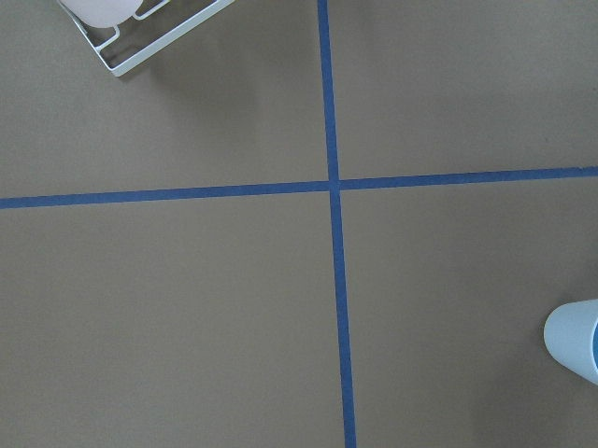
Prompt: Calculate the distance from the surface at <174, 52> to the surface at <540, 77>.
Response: 14.1 inches

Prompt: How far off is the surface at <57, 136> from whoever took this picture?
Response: 16.5 inches

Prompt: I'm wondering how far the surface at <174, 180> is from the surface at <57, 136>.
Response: 4.8 inches

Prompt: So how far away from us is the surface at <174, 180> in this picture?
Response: 16.2 inches

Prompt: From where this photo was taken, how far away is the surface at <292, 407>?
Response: 15.3 inches

